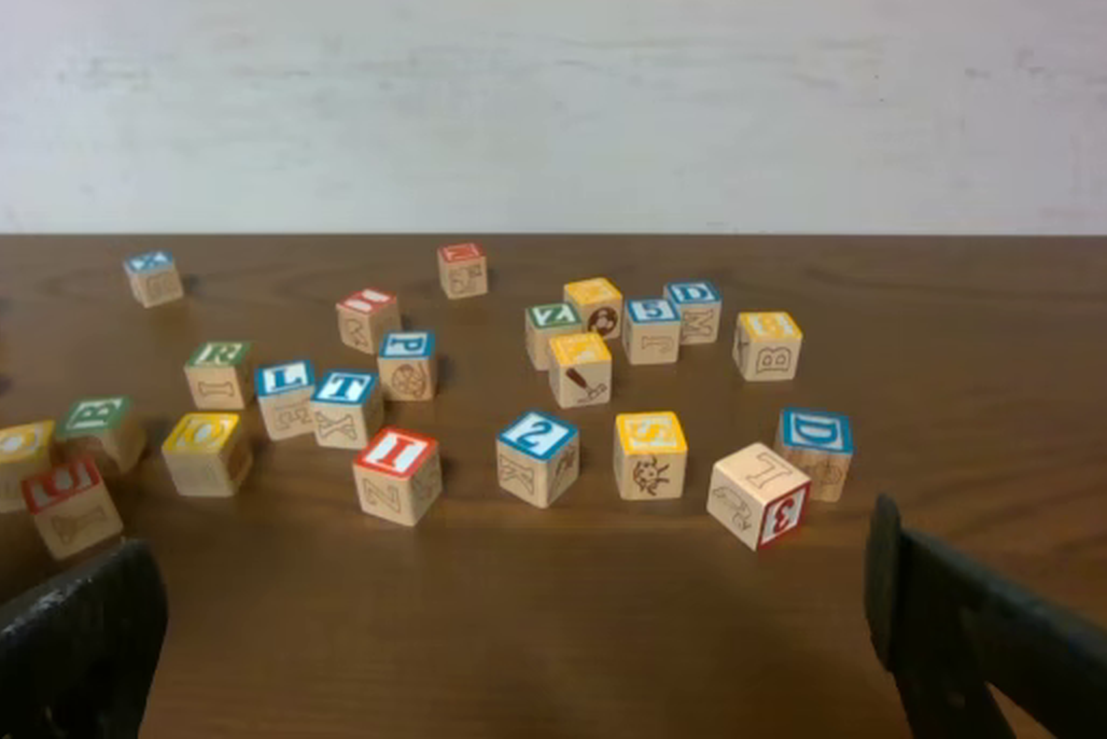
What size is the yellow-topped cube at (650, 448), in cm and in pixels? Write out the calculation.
Actual span: about 4.0 cm
Endpoints: (650, 412), (650, 498)
Span in pixels = 498 - 412 = 86 px
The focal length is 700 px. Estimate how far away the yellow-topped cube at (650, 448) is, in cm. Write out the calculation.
Depth = focal length * actual span / span in pixels = 700 * 4.0 / 86 = 32.6 cm
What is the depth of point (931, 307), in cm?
47.0
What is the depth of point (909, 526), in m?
0.308
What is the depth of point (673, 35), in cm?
52.4
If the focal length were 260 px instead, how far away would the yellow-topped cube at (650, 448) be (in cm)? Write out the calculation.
Depth = focal length * actual span / span in pixels = 260 * 4.0 / 86 = 12.1 cm
